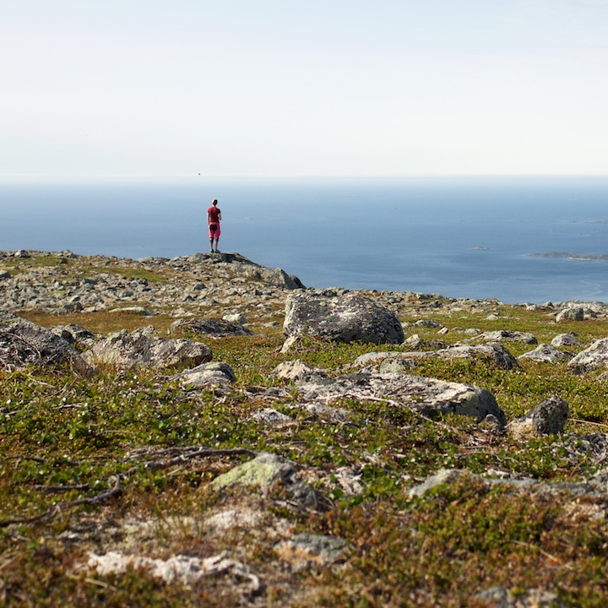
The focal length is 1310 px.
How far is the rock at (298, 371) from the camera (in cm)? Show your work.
Opposite edges: (279, 364), (327, 382)
Actual span ~ 12.3 cm
Span in pixels = sqrt((327 - 279)**2 + (382 - 364)**2) = 51 px
Distance from the camera = focal length * actual span / span in pixels = 1310 * 12.3 / 51 = 315.9 cm
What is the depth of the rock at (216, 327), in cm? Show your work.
Opposite edges: (170, 326), (252, 332)
Actual span ~ 30.6 cm
Span in pixels = sqrt((252 - 170)**2 + (332 - 326)**2) = 82 px
Distance from the camera = focal length * actual span / span in pixels = 1310 * 30.6 / 82 = 488.9 cm
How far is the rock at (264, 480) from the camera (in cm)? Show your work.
Opposite edges: (216, 477), (329, 505)
Actual span ~ 19.6 cm
Span in pixels = sqrt((329 - 216)**2 + (505 - 477)**2) = 116 px
Distance from the camera = focal length * actual span / span in pixels = 1310 * 19.6 / 116 = 221.3 cm
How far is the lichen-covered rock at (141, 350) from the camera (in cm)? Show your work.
Opposite edges: (91, 347), (212, 352)
Actual span ~ 32.4 cm
Span in pixels = sqrt((212 - 91)**2 + (352 - 347)**2) = 121 px
Distance from the camera = focal length * actual span / span in pixels = 1310 * 32.4 / 121 = 350.8 cm
